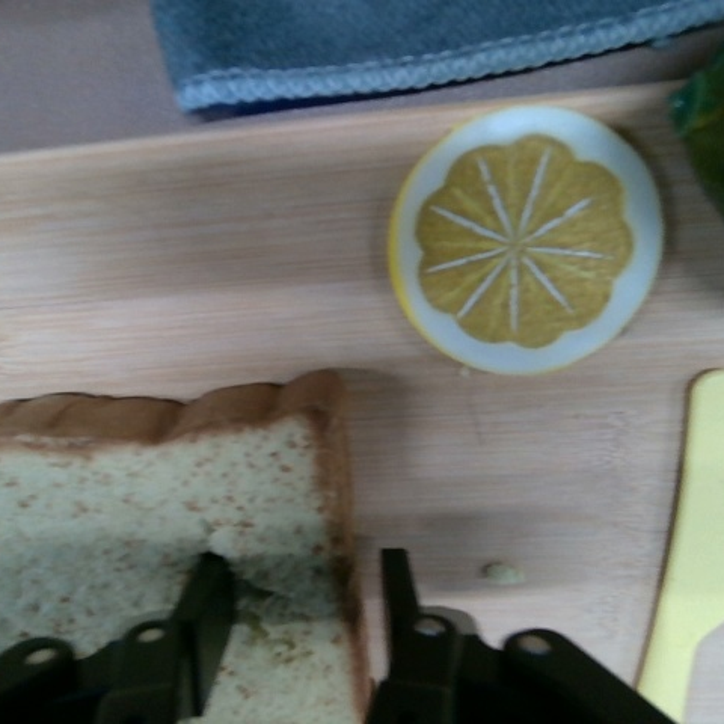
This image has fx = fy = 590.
1. Is the lemon slice's width under 3.5 cm? Format: JSON
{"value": false}
2. Which sits in front relative to the camera, the yellow knife at (712, 554) or the lemon slice? Format: JSON
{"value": "lemon slice"}
